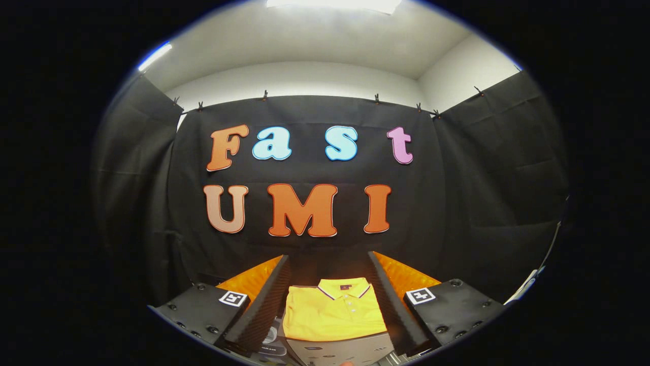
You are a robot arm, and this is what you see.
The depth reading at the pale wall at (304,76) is 134.8cm.
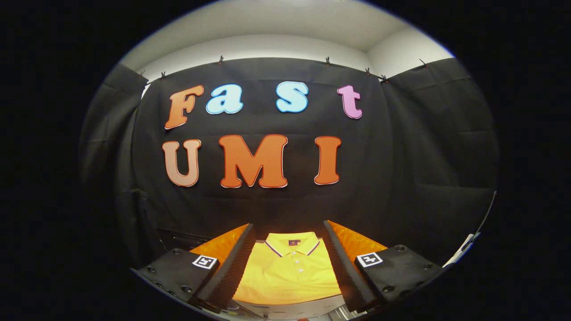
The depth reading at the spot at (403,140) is 90.4cm.
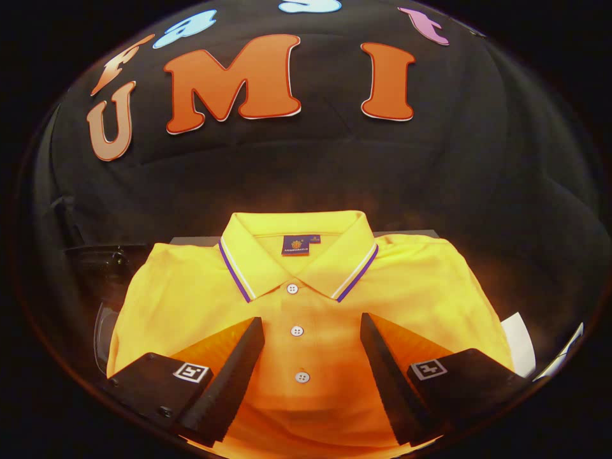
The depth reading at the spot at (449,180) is 59.3cm.
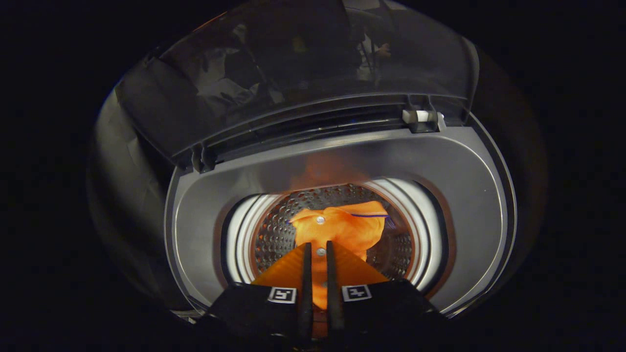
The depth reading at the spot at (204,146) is 13.8cm.
